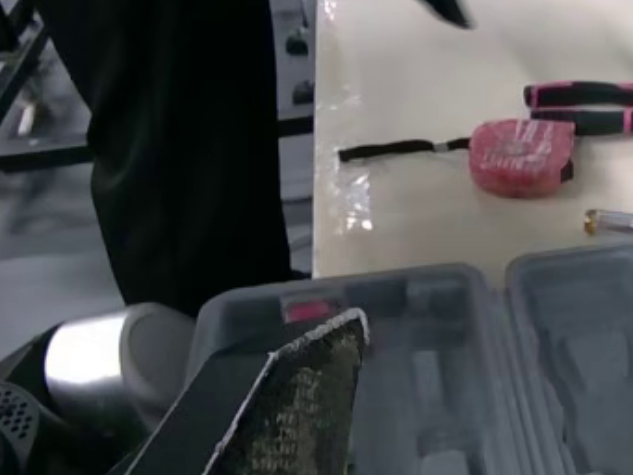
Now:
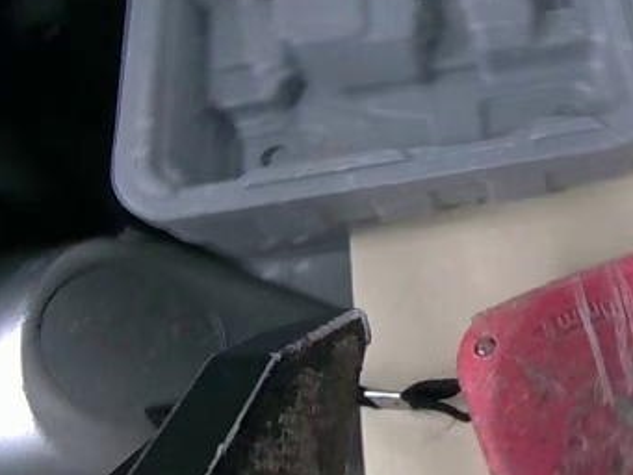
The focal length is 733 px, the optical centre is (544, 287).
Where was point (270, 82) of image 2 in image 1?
out of view
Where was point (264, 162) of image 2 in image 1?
out of view
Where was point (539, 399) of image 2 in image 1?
out of view
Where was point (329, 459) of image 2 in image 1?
on the gripper
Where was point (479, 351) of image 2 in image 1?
out of view
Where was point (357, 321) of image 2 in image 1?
on the gripper
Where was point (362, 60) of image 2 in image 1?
out of view
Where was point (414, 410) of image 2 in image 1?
out of view
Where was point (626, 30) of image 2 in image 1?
out of view
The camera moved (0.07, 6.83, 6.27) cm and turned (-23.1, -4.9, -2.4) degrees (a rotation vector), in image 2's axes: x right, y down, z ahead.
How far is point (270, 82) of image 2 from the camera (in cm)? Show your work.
Match in image 1: out of view, so can't triangulate
Depth ≈ 17.6 cm
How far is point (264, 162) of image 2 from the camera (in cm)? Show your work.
Match in image 1: out of view, so can't triangulate
Depth ≈ 17.2 cm
